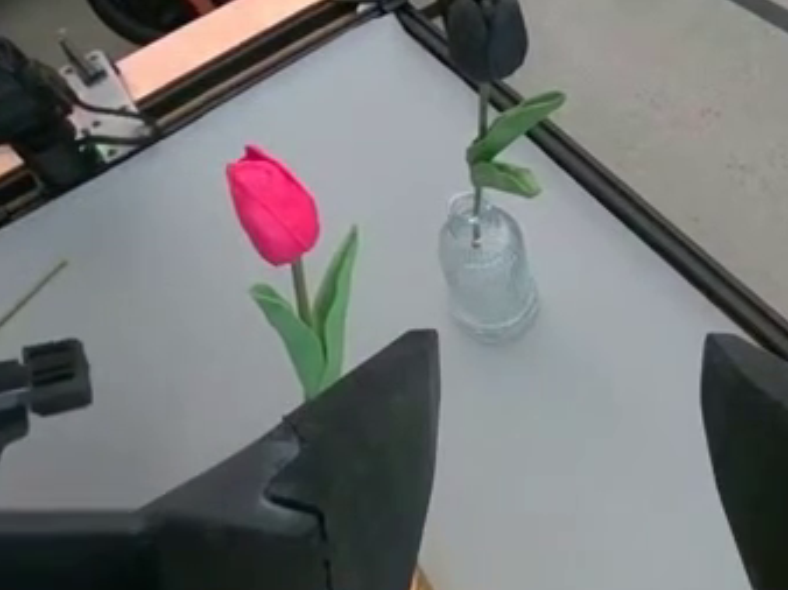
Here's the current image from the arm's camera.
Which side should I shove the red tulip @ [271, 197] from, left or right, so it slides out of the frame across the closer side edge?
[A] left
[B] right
B
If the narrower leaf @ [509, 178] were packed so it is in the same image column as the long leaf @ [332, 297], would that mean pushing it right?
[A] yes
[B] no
B
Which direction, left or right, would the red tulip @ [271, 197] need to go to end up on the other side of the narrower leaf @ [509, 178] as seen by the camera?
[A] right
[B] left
A
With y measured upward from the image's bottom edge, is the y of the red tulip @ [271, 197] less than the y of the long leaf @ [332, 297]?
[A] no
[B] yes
A
